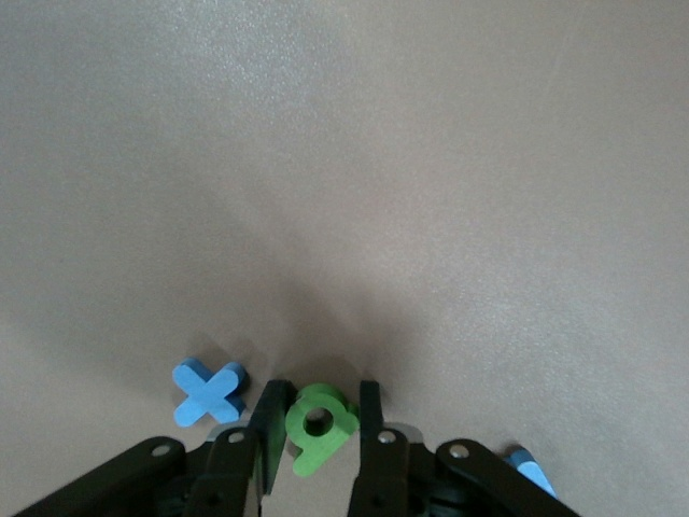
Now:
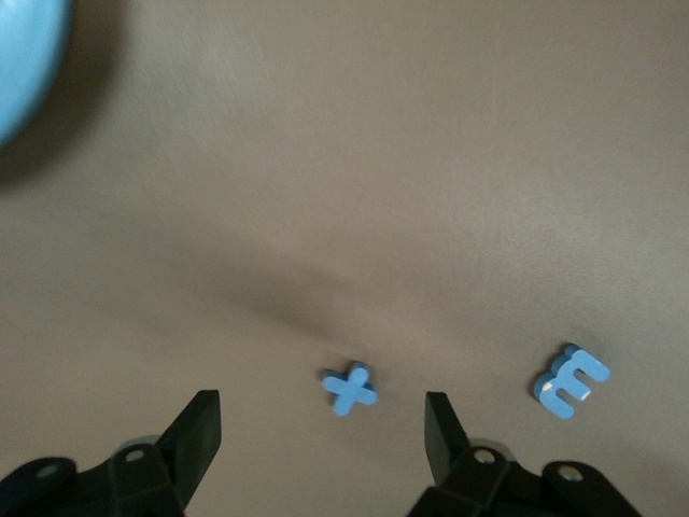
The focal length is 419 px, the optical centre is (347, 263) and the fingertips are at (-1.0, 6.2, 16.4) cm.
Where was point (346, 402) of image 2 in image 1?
[194, 409]
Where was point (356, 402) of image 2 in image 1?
[208, 416]
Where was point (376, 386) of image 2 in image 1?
[243, 403]
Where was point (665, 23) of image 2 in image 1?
out of view
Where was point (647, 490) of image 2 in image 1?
out of view
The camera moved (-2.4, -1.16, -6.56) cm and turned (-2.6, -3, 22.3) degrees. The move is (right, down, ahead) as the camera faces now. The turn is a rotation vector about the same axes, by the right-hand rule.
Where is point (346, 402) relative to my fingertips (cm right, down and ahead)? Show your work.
Same point in image 1: (194, 409)
Lens distortion: small
With the camera's turn undone = (194, 409) rotated by (2.6, 3, -22.3) degrees = (281, 428)
Parallax in x = 281 − 346 = -65 px
Pixels from centre = 281 − 347 = -66 px
Depth = (focal length × move right − pixels from centre × move ahead) ÷ parallax = (419 × (-2.4) − (-66) × (-6.56)) ÷ (-65) = (-1005.6 − 432.96) ÷ (-65) = -1438.56 ÷ (-65) = 22.1 cm
Right of the camera = (x − centre x) × depth ÷ focal length = (346 − 347) × 22.1 ÷ 419 = -0.1 cm
Down from the camera = (y − centre y) × depth ÷ focal length = (402 − 263) × 22.1 ÷ 419 = 7.3 cm
From the fingertips = (right, down, depth) − fingertips = (-0.1, 7.3, 22.1) − (-1.0, 6.2, 16.4) = (0.9, 1.1, 5.7) cm
Between the fingers? no
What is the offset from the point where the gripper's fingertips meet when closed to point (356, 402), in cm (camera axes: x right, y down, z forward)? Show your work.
Same point in image 1: (208, 416)
Lens distortion: small
With the camera's turn undone = (208, 416) rotated by (2.6, 3, -22.3) degrees = (296, 429)
Parallax in x = 296 − 356 = -60 px
Pixels from centre = 296 − 347 = -51 px
Depth = (focal length × move right − pixels from centre × move ahead) ÷ parallax = (419 × (-2.4) − (-51) × (-6.56)) ÷ (-60) = (-1005.6 − 334.56) ÷ (-60) = -1340.16 ÷ (-60) = 22.3 cm
Right of the camera = (x − centre x) × depth ÷ focal length = (356 − 347) × 22.3 ÷ 419 = 0.5 cm
Down from the camera = (y − centre y) × depth ÷ focal length = (402 − 263) × 22.3 ÷ 419 = 7.4 cm
From the fingertips = (right, down, depth) − fingertips = (0.5, 7.4, 22.3) − (-1.0, 6.2, 16.4) = (1.5, 1.2, 5.9) cm
Between the fingers? no
